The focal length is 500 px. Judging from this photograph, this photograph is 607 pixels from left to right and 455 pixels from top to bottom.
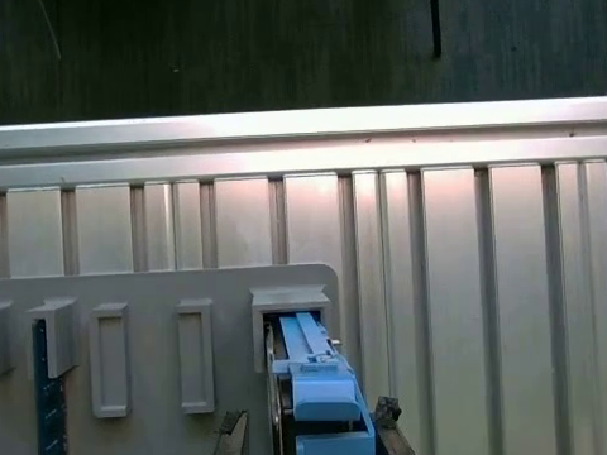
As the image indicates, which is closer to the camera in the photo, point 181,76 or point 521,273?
point 521,273

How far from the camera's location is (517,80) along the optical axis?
1152 mm

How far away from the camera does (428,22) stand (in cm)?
113.5

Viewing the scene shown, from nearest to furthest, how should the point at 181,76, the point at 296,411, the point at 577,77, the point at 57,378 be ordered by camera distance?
1. the point at 296,411
2. the point at 57,378
3. the point at 181,76
4. the point at 577,77

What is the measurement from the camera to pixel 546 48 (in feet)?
3.81

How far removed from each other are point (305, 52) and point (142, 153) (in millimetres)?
903

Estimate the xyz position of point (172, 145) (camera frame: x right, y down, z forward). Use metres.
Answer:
(-0.075, -0.047, 0.284)

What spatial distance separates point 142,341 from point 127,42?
989mm

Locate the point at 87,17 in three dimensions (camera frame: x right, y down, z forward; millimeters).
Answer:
(-481, -470, 1077)

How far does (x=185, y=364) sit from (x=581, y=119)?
0.27m

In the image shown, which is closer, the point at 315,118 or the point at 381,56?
the point at 315,118

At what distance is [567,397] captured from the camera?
29.8 centimetres

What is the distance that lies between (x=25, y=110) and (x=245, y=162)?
3.282ft

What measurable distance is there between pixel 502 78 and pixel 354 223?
1.01m

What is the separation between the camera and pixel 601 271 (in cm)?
29.9

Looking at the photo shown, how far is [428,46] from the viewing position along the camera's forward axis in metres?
1.13

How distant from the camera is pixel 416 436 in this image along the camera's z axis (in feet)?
0.96

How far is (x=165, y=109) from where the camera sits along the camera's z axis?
108.8cm

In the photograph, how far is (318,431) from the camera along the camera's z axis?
0.431 feet

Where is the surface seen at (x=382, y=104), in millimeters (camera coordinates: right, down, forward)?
(175, -276, 1124)

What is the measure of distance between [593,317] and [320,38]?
953 millimetres

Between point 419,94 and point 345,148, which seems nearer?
point 345,148

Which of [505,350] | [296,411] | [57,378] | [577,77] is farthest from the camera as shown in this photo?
[577,77]
